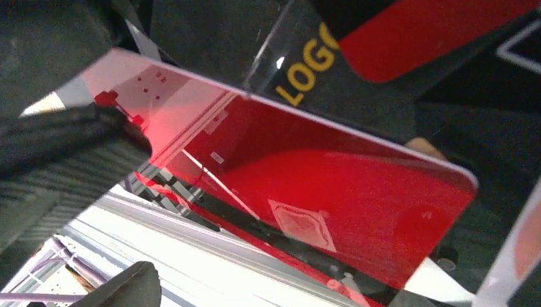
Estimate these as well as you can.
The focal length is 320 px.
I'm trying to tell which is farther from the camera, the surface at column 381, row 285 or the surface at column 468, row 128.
The surface at column 381, row 285.

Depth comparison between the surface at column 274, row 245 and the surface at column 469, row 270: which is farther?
The surface at column 274, row 245.

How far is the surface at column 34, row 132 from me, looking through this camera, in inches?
Approx. 1.5 inches.

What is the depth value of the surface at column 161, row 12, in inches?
Approx. 2.0 inches.

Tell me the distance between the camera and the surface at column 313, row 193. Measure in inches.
Approx. 2.1 inches.

